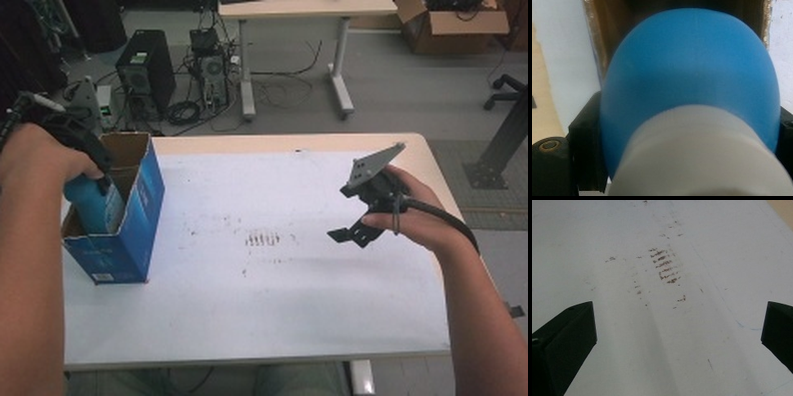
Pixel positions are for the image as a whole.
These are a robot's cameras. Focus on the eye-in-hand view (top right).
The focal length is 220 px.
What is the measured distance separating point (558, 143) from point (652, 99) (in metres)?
0.04

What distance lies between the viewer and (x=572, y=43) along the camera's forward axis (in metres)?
0.29

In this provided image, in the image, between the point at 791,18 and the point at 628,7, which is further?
the point at 791,18

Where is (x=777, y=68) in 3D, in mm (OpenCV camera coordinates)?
(151, -38, 295)

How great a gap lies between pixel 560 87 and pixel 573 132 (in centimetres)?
27.0

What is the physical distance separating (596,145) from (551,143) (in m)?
0.01

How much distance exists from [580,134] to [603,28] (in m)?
0.08

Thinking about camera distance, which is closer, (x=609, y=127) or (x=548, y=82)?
(x=609, y=127)

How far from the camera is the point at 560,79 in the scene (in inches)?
12.25

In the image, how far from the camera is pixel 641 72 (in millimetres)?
73

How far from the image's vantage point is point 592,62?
30.2 cm

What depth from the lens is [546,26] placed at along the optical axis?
28.4cm

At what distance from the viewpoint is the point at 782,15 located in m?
0.27

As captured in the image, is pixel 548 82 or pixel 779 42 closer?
pixel 779 42

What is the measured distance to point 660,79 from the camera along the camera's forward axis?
2.79 inches

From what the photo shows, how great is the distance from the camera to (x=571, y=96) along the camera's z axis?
0.32 m

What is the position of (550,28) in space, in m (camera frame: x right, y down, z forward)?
(-0.147, -0.092, 0.284)
